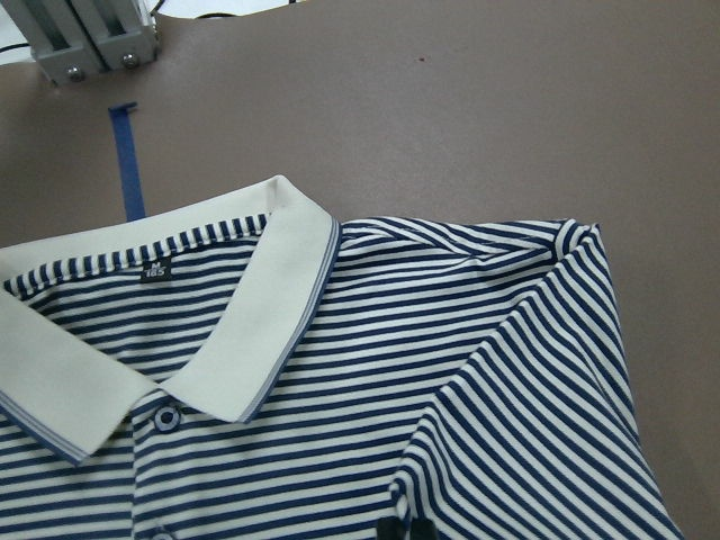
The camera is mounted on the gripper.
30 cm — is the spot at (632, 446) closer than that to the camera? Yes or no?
Yes.
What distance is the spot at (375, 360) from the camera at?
24.4 cm.
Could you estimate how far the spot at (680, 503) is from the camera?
21.5 cm.
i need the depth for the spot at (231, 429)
23.0 cm.
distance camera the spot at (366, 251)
26.1 cm.
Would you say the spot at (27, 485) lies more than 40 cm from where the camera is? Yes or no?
No.
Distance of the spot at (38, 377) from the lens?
23.3 cm.
